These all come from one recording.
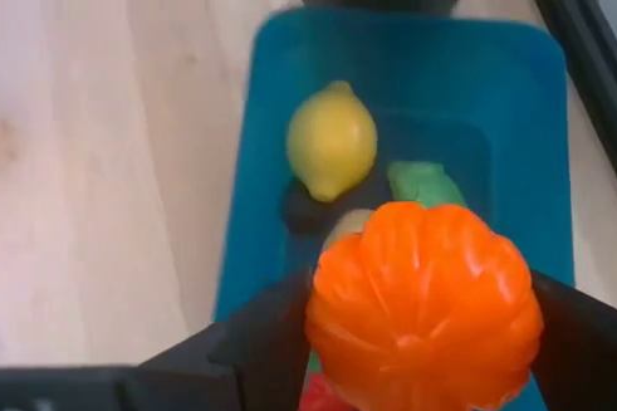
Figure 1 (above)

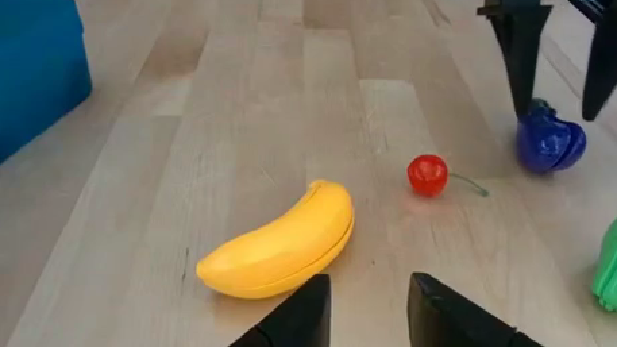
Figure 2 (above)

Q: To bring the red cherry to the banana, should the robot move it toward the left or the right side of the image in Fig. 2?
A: left
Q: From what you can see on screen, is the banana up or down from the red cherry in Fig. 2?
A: down
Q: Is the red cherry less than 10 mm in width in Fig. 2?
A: no
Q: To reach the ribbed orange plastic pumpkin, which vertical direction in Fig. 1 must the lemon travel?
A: down
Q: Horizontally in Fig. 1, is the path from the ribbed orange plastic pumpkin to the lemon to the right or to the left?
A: left
